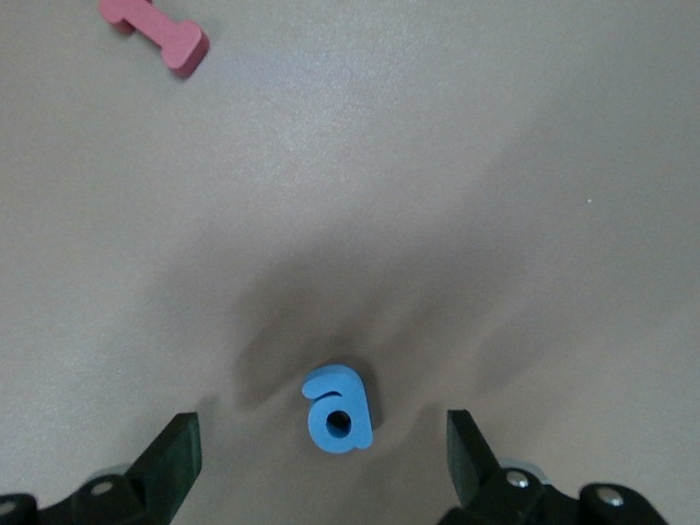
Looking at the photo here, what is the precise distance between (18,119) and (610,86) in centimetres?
21.3

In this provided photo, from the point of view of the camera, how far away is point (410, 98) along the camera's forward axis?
15.2 centimetres

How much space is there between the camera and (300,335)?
0.163 m

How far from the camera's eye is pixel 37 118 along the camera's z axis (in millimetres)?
146

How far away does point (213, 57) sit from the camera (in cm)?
14.7

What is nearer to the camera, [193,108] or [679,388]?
[193,108]

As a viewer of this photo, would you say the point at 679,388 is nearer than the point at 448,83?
No

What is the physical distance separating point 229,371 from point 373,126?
0.107 metres

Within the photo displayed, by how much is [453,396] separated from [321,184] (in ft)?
0.323

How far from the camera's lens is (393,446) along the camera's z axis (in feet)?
0.562

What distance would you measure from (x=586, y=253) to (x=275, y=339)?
12.6 cm

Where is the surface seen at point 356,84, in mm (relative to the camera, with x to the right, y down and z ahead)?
(1, -64, 151)

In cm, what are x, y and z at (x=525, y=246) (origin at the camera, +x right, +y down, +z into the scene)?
(6.7, -0.7, 16.3)

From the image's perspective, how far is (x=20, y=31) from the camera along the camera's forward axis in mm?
142

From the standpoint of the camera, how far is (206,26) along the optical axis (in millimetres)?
145

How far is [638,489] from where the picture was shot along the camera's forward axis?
0.593 feet
